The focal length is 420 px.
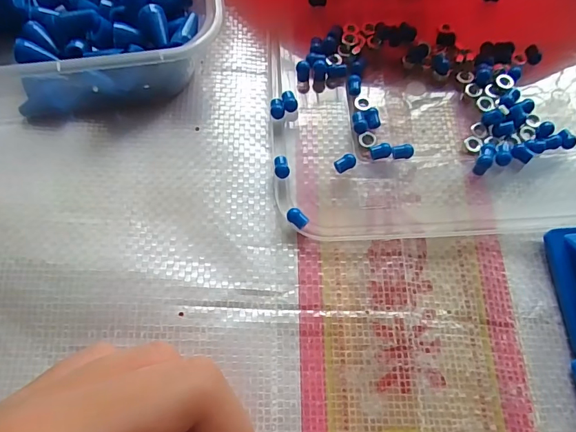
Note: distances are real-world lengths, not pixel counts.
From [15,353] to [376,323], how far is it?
0.384 feet

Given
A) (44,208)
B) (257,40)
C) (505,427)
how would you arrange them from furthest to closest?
(257,40) → (44,208) → (505,427)

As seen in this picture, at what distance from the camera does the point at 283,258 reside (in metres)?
0.150

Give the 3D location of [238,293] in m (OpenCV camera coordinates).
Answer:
(-0.017, 0.027, 0.143)

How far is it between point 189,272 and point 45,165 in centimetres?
7.2

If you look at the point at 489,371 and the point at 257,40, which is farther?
the point at 257,40

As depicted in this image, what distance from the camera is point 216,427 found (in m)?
0.102

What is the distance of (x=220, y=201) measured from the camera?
0.159m

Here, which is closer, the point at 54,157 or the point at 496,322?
the point at 496,322

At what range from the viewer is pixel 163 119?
17.6 cm

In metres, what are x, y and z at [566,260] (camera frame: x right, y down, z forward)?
(0.097, 0.016, 0.142)

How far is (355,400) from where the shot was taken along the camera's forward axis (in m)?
0.129

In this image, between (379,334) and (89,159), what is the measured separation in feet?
0.416

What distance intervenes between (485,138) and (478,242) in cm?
4.3

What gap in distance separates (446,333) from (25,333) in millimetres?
139

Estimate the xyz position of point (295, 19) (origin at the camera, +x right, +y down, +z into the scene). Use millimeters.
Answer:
(4, -86, 198)

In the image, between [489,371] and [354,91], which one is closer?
[489,371]

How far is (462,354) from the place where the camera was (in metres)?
0.135

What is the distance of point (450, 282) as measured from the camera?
0.479 feet

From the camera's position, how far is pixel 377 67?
0.607ft

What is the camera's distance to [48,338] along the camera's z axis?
0.137 meters

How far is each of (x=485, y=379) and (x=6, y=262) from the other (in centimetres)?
16.4

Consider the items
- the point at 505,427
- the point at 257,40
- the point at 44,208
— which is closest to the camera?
the point at 505,427
